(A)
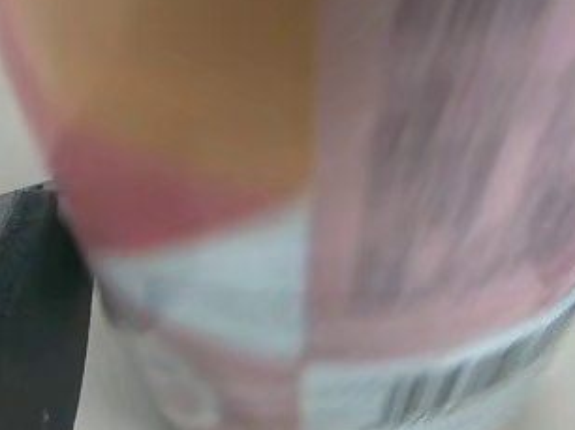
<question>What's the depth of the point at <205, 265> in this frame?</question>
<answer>Approx. 6.5 cm</answer>
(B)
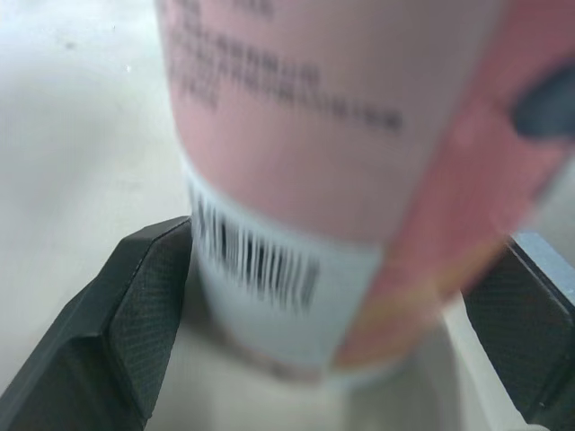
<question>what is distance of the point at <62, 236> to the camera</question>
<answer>Approx. 9.6 cm</answer>
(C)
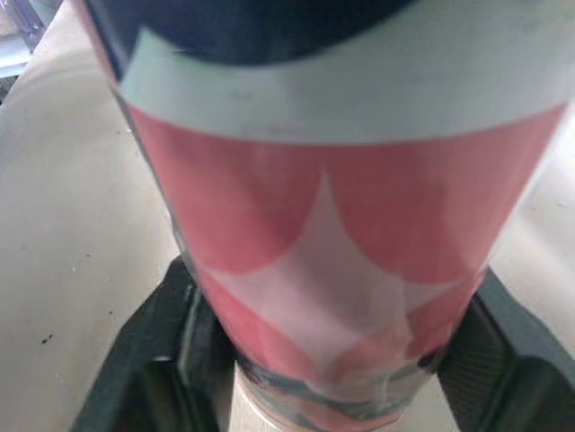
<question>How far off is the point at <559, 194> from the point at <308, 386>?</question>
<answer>Approx. 13.4 cm</answer>
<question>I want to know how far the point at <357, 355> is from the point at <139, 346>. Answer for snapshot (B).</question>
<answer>Approx. 4.2 cm</answer>
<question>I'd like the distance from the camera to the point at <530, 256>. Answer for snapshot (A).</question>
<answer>Approx. 6.9 cm</answer>
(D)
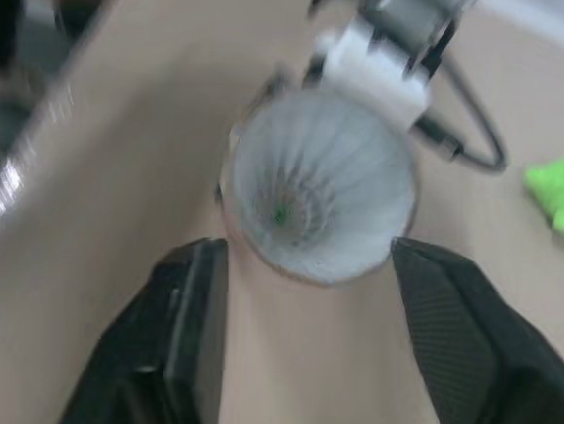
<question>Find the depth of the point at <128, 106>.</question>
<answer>Approx. 29.8 cm</answer>
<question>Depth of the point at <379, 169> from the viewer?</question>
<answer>Approx. 14.6 cm</answer>
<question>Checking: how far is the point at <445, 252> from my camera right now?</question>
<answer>Approx. 8.3 cm</answer>
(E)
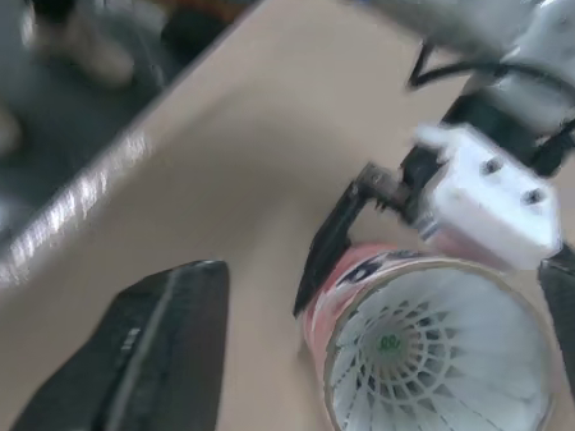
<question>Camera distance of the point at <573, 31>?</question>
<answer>Approx. 20.0 cm</answer>
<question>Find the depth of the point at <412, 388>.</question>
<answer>Approx. 18.5 cm</answer>
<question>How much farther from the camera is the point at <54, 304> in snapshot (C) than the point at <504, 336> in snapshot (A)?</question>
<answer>4.1 cm</answer>
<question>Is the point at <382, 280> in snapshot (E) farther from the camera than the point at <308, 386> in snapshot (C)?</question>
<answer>Yes</answer>
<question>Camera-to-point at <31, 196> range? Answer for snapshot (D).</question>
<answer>Approx. 23.5 cm</answer>
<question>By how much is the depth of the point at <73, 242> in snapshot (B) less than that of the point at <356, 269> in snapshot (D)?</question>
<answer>3.1 cm</answer>
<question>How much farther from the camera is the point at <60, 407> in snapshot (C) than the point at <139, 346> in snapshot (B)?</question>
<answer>3.0 cm</answer>
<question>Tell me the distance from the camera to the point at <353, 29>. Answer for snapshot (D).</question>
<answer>Approx. 18.3 cm</answer>
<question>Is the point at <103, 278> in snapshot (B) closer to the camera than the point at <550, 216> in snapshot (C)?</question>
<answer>Yes</answer>
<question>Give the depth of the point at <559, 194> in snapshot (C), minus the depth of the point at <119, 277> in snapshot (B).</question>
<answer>7.5 cm</answer>
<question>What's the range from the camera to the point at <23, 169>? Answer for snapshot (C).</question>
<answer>Approx. 17.5 cm</answer>
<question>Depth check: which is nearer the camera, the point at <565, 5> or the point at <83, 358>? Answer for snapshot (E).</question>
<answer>The point at <83, 358></answer>
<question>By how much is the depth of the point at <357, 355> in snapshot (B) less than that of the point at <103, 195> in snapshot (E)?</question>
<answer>22.7 cm</answer>
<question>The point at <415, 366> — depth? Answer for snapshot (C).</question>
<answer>Approx. 6.3 cm</answer>
